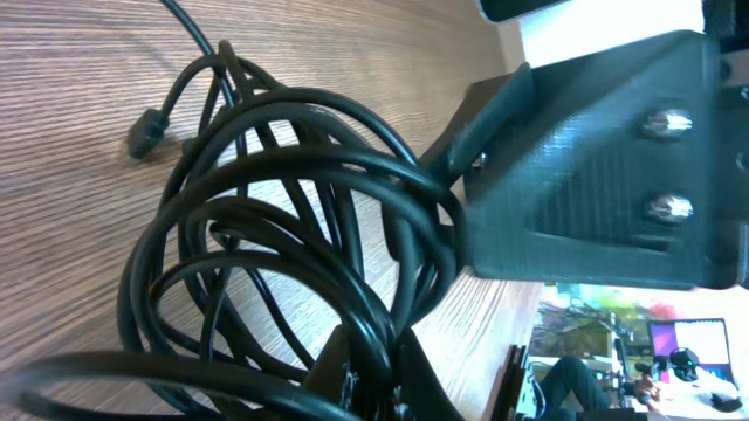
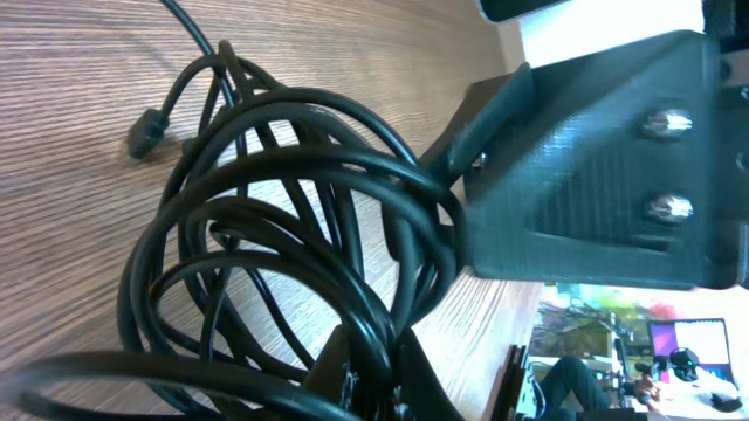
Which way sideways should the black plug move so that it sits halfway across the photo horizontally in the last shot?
right
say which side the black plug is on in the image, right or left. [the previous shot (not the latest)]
left
